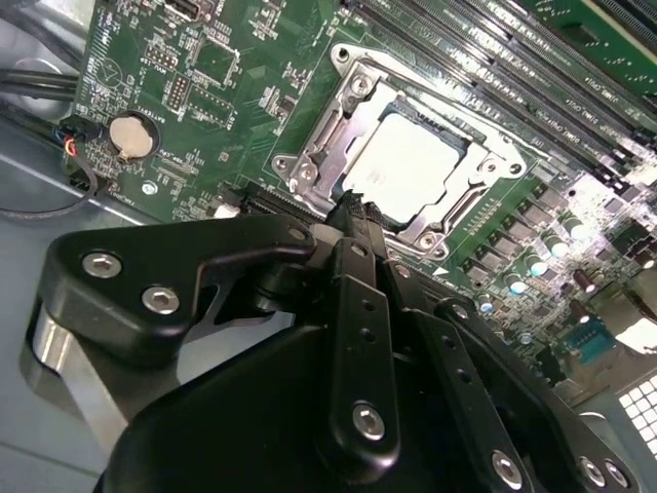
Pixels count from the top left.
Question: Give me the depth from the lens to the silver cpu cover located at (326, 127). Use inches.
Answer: about 7.0 in

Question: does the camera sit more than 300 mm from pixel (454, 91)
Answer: no

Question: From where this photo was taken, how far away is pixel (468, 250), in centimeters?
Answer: about 21.3 cm

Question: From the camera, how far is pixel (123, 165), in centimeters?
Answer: about 20.1 cm

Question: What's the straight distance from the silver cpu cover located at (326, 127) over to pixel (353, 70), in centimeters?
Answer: about 2.6 cm

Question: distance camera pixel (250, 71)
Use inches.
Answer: about 6.8 in

